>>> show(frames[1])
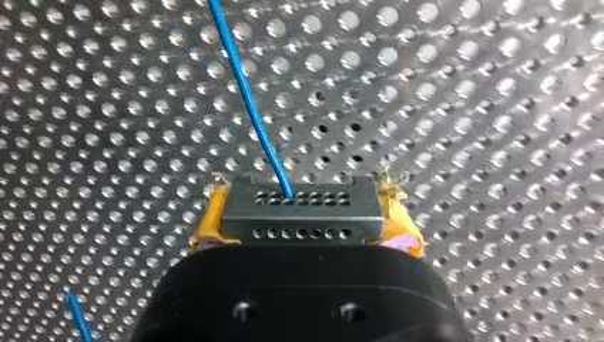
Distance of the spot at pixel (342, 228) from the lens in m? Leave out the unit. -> 0.12
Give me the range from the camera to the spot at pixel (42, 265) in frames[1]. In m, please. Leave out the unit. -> 0.36
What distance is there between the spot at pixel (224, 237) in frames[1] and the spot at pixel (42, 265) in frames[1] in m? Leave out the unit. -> 0.31
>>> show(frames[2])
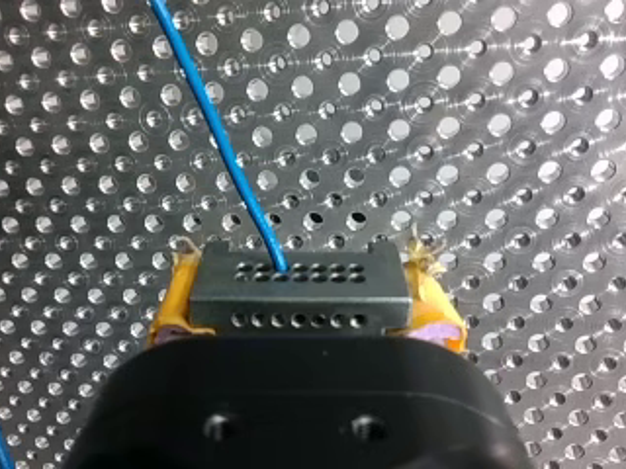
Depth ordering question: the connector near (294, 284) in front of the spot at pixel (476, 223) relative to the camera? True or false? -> True
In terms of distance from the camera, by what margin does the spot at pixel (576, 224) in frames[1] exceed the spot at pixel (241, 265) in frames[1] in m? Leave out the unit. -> 0.16
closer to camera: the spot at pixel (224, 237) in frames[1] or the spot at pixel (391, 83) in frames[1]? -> spot at pixel (224, 237) in frames[1]
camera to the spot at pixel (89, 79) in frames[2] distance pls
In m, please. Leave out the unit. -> 0.27
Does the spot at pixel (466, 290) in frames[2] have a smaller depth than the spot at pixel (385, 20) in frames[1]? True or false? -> False
